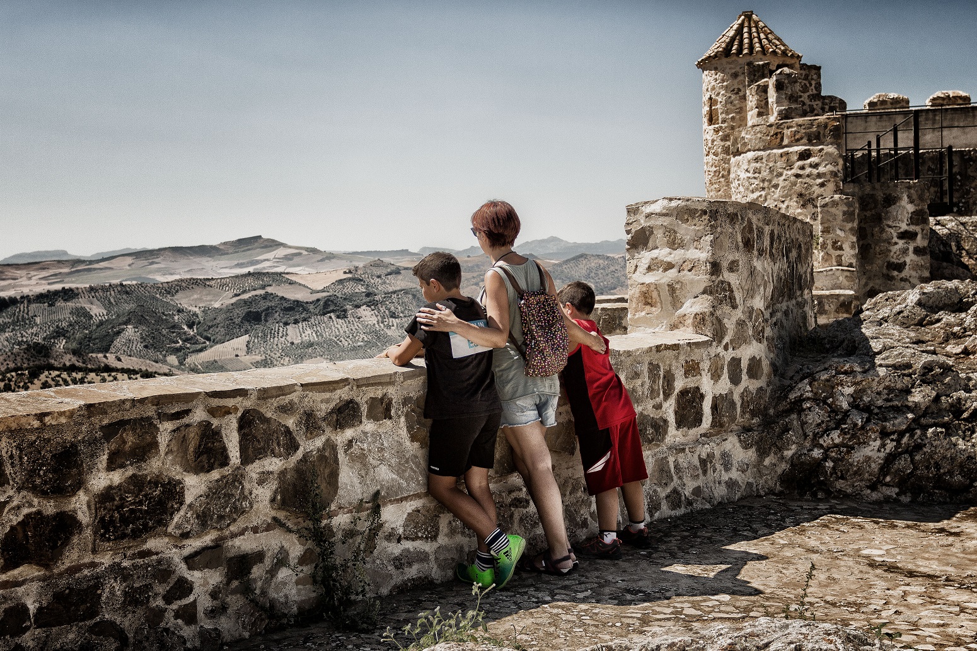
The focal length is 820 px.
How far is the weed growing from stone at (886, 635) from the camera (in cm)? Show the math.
Opposite edges: (869, 626), (902, 634)
Physical span: about 11.2 cm
Span in the image = sqrt((902 - 869)^2 + (634 - 626)^2) = 34 px
Depth = focal length * physical span / span in the image = 820 * 11.2 / 34 = 270.1 cm
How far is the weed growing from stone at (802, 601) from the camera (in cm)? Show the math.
Opposite edges: (811, 561), (809, 619)
Physical span: about 21.7 cm
Span in the image = sqrt((811 - 809)^2 + (619 - 561)^2) = 58 px
Depth = focal length * physical span / span in the image = 820 * 21.7 / 58 = 306.8 cm
